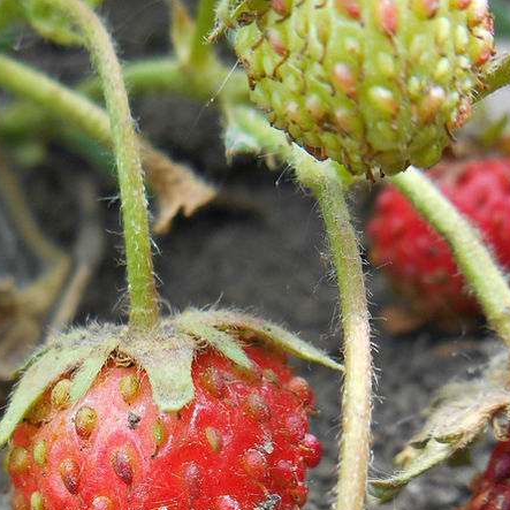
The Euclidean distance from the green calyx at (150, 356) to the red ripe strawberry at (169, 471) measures 0.3 inches.
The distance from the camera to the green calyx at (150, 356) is 2.8 inches.
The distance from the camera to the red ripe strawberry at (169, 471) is 2.7 inches.
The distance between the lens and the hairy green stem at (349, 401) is 2.8 inches.
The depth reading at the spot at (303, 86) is 2.5 inches.
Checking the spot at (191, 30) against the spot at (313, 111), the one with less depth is the spot at (313, 111).
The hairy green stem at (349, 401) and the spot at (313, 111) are 0.6 inches apart.
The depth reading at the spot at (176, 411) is 2.7 inches.
